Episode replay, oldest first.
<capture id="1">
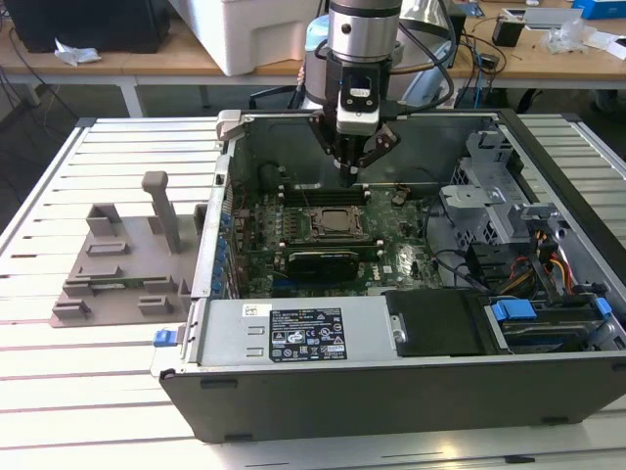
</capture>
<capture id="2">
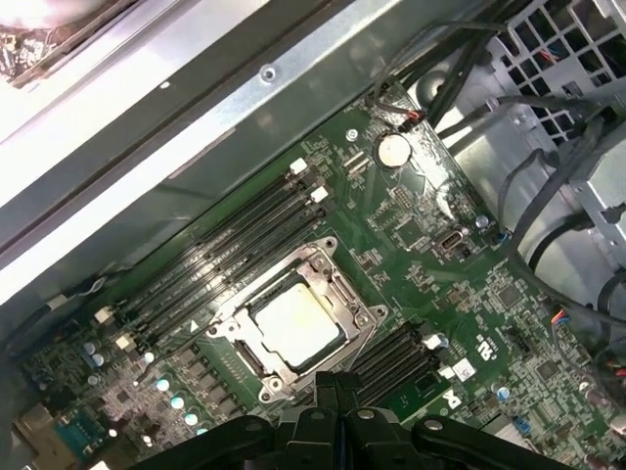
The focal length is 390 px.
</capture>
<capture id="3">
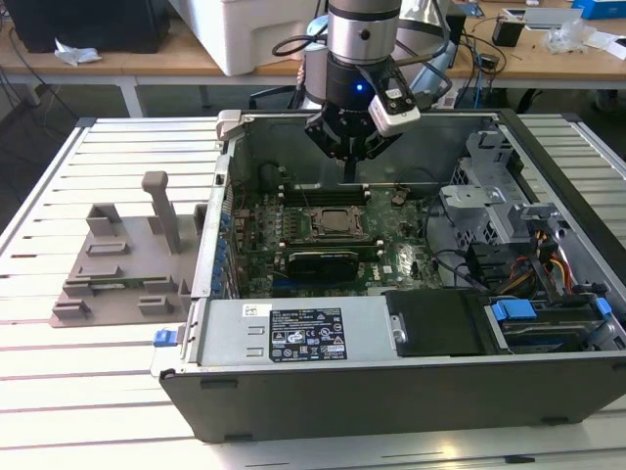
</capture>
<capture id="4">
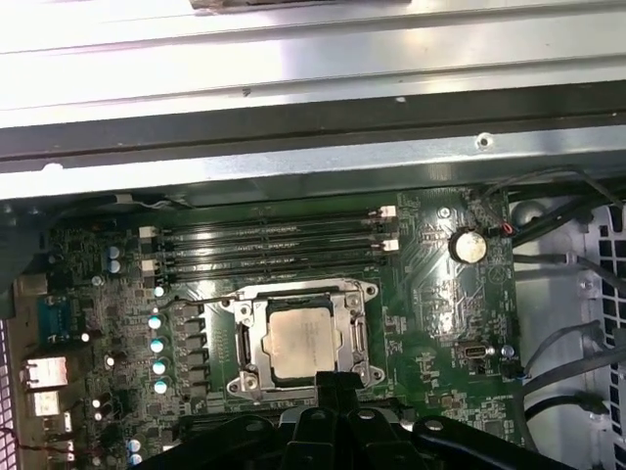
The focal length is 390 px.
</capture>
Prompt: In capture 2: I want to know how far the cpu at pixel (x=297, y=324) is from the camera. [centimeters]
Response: roughly 24.7 cm

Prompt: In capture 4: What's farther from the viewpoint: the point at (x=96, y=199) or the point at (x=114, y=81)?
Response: the point at (x=114, y=81)

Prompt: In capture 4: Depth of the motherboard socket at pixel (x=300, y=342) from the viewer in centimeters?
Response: roughly 24.8 cm

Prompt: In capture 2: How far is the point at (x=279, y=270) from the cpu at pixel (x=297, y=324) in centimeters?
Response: roughly 3.5 cm

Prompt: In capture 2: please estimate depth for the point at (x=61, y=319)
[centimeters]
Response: roughly 24.2 cm

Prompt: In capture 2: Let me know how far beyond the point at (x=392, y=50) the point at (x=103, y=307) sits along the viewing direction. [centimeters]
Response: roughly 3.6 cm

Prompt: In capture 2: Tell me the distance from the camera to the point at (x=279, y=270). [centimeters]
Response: roughly 25.0 cm

